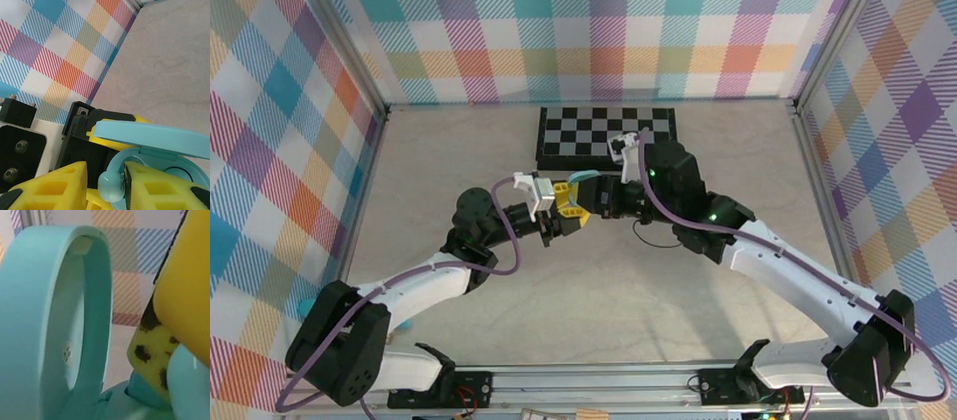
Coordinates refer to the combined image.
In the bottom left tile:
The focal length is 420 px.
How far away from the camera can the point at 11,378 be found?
5.4 centimetres

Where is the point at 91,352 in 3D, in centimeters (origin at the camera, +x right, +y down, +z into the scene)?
(-0.3, 0.8, 9.6)

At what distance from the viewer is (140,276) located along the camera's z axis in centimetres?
81.0

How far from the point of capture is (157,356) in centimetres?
7.1

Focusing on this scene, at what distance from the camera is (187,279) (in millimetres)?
48

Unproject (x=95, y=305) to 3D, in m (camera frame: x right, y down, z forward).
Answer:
(-0.002, -0.002, 0.097)

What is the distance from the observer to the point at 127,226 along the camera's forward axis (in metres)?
0.780

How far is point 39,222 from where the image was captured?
0.839 metres

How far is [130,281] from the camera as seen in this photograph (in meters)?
0.824

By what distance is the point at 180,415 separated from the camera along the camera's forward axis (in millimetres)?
61

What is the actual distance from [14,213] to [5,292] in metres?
0.809

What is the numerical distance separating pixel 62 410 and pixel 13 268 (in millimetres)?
32

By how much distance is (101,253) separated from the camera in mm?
89

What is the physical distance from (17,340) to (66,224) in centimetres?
80.9

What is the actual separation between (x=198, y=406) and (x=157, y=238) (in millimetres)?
722

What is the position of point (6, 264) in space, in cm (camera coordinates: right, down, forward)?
(-1.2, -0.7, 5.7)
